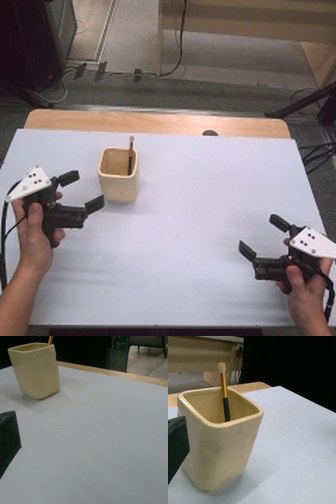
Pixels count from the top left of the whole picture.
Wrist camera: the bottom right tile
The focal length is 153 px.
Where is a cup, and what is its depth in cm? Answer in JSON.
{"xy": [218, 441], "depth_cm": 15.2}
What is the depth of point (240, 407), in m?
0.22
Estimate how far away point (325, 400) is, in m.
1.05
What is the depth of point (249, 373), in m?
1.54
